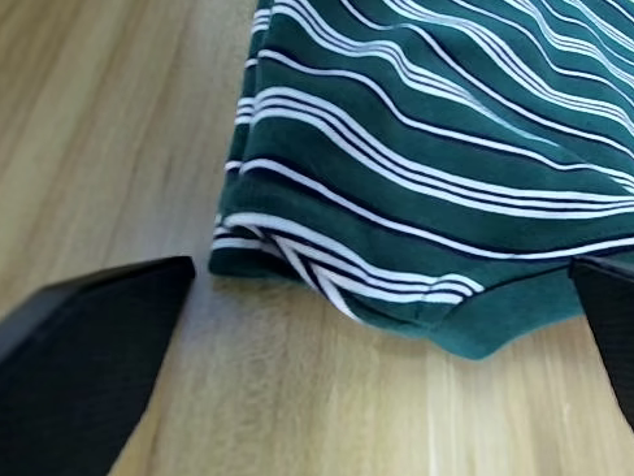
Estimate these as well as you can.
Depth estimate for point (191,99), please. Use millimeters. Around 119 millimeters
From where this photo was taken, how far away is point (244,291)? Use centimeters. Around 10 centimeters
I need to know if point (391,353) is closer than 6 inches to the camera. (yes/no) Yes
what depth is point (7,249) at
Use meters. Around 0.09 meters
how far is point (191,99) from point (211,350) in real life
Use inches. Around 3 inches
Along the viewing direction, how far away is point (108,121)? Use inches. Around 4 inches
